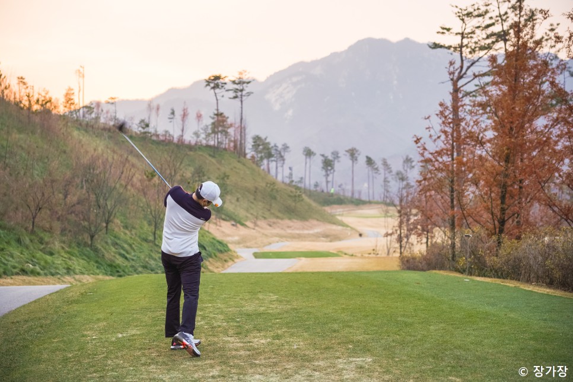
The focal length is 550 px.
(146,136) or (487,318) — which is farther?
(146,136)

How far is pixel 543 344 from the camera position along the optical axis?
23.0 ft

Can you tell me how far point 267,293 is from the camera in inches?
480

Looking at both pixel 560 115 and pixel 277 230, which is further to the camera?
pixel 277 230

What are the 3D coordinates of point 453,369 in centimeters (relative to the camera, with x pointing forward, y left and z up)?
(603, -182, -194)

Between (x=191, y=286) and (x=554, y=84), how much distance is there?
1781 centimetres

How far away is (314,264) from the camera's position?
3272cm

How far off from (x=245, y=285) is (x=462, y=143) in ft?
42.3

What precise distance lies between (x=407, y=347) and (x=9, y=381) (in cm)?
462

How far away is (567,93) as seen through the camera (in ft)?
66.5

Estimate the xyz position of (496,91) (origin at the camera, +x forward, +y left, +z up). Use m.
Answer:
(21.53, -8.19, 3.87)

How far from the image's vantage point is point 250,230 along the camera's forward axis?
65.4 meters

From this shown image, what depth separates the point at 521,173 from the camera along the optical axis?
19.7 metres

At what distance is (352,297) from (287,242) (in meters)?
53.4

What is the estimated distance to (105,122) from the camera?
2719 inches

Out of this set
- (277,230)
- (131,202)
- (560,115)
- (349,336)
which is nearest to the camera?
(349,336)

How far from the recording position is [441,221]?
32.6 metres

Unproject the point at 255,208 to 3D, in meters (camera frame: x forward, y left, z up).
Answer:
(77.81, 4.38, -2.46)

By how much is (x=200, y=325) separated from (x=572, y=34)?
1802 cm

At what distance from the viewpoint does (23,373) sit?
609 centimetres

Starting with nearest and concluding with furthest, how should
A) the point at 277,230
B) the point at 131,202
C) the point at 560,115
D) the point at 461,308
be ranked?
the point at 461,308
the point at 560,115
the point at 131,202
the point at 277,230

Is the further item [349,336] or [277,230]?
[277,230]

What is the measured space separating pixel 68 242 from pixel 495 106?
18169 millimetres
